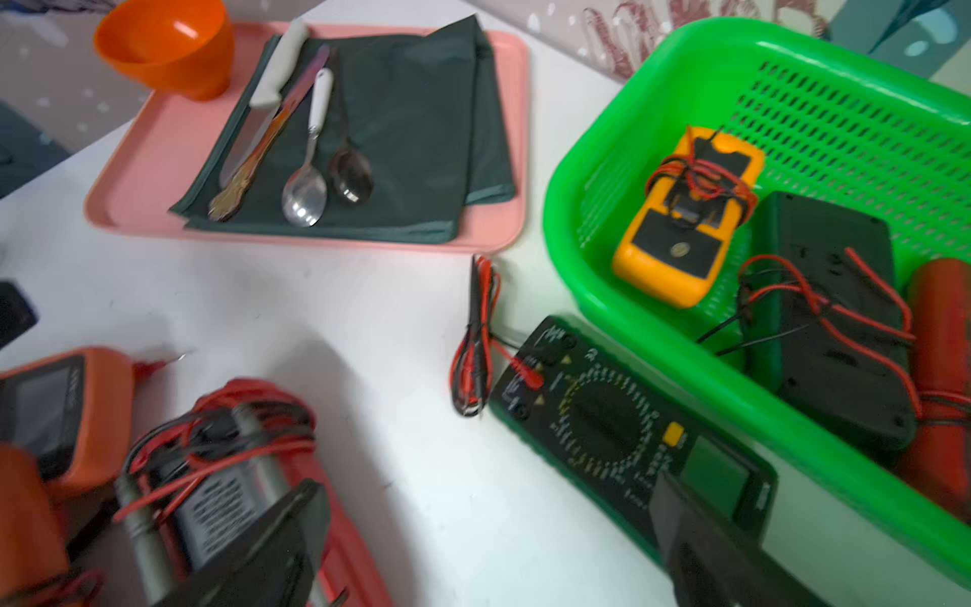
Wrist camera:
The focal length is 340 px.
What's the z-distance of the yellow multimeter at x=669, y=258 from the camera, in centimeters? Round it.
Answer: About 24 centimeters
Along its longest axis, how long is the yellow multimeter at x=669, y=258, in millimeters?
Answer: About 141 millimeters
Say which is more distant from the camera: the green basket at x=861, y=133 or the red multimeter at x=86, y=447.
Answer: The green basket
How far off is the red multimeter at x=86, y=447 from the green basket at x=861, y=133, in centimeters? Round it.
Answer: About 54 centimeters
